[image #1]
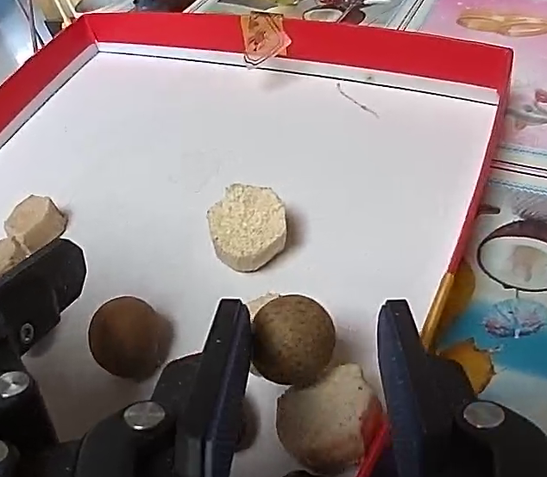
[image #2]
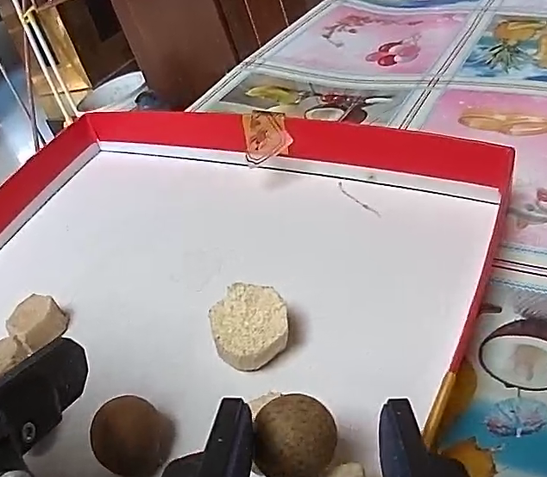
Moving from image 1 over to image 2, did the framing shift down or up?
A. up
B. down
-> A.
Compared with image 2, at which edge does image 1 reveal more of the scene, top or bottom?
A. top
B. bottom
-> B.
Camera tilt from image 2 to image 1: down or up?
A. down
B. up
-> A.
